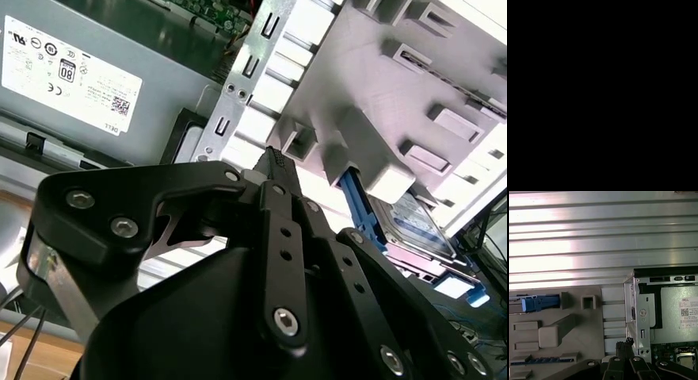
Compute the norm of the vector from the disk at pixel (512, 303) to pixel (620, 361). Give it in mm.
Pixel (620, 361) lies at a distance from the disk at pixel (512, 303) of about 179mm.
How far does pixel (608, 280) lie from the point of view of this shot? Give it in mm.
The scene depth at pixel (608, 280) is 368mm.
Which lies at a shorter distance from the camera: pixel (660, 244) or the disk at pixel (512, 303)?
When pixel (660, 244) and the disk at pixel (512, 303) are compared by distance to the camera, the closer is the disk at pixel (512, 303).
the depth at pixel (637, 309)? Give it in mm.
Pixel (637, 309) has a depth from the camera of 194mm.
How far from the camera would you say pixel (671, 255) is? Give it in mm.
Pixel (671, 255) has a depth from the camera of 362mm.
